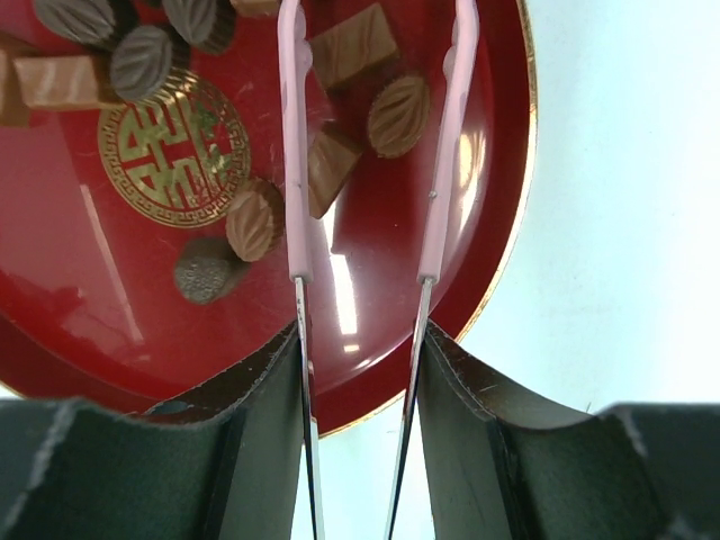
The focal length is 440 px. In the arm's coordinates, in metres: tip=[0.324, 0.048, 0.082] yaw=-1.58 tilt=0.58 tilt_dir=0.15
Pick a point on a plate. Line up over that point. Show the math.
Plate: at (101, 213)
Spot straight below the gripper: (376, 267)
Offset right in the image ≈ -0.131 m
Offset up in the image ≈ 0.026 m
Image right, in the arm's axes = (cos(yaw), sin(yaw)) = (cos(-1.58), sin(-1.58)) = (-0.009, -1.000)
Image up, in the arm's axes = (-sin(yaw), cos(yaw)) = (1.000, -0.009)
Move = offset right × image right + offset up × image up = -0.131 × (-0.009, -1.000) + 0.026 × (1.000, -0.009) = (0.027, 0.131) m
Goal = tip + move = (0.324, 0.048) + (0.027, 0.131) = (0.351, 0.179) m
Distance to move = √(0.027² + 0.131²) = 0.134 m
Lined up before moving (within 0.02 m)? 0.134 ≥ 0.02, so no
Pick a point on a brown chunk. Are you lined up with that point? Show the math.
Brown chunk: at (65, 83)
Spot straight below the gripper: (376, 267)
Offset right in the image ≈ -0.122 m
Offset up in the image ≈ 0.081 m
Image right, in the arm's axes = (cos(yaw), sin(yaw)) = (cos(-1.58), sin(-1.58)) = (-0.009, -1.000)
Image up, in the arm's axes = (-sin(yaw), cos(yaw)) = (1.000, -0.009)
Move = offset right × image right + offset up × image up = -0.122 × (-0.009, -1.000) + 0.081 × (1.000, -0.009) = (0.082, 0.121) m
Goal = tip + move = (0.324, 0.048) + (0.082, 0.121) = (0.406, 0.169) m
Distance to move = √(0.082² + 0.121²) = 0.146 m
Lined up (within 0.02 m)? 0.146 ≥ 0.02, so no
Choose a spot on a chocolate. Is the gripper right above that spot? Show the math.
Chocolate: at (358, 44)
Spot straight below the gripper: (376, 267)
Offset right in the image ≈ -0.005 m
Offset up in the image ≈ 0.092 m
Image right, in the arm's axes = (cos(yaw), sin(yaw)) = (cos(-1.58), sin(-1.58)) = (-0.009, -1.000)
Image up, in the arm's axes = (-sin(yaw), cos(yaw)) = (1.000, -0.009)
Move = offset right × image right + offset up × image up = -0.005 × (-0.009, -1.000) + 0.092 × (1.000, -0.009) = (0.092, 0.004) m
Goal = tip + move = (0.324, 0.048) + (0.092, 0.004) = (0.416, 0.052) m
Distance to move = √(0.092² + 0.004²) = 0.092 m
Lined up (within 0.02 m)? 0.092 ≥ 0.02, so no
